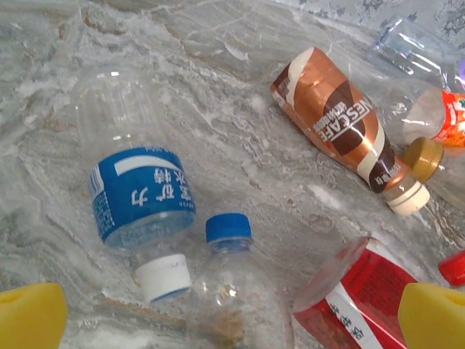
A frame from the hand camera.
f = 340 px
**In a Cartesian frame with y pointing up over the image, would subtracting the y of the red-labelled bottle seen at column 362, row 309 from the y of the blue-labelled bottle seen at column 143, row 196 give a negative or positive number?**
Positive.

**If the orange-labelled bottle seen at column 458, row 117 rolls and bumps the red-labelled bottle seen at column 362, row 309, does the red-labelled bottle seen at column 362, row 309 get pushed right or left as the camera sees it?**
Left.

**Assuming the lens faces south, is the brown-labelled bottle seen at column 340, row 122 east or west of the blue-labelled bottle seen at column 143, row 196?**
West.

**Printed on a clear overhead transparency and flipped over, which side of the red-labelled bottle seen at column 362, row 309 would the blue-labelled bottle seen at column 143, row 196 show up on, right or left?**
Right.

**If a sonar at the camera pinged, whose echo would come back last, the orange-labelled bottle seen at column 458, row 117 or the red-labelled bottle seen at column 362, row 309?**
The orange-labelled bottle.

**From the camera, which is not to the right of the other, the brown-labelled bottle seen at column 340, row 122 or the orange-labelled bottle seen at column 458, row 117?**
The brown-labelled bottle.

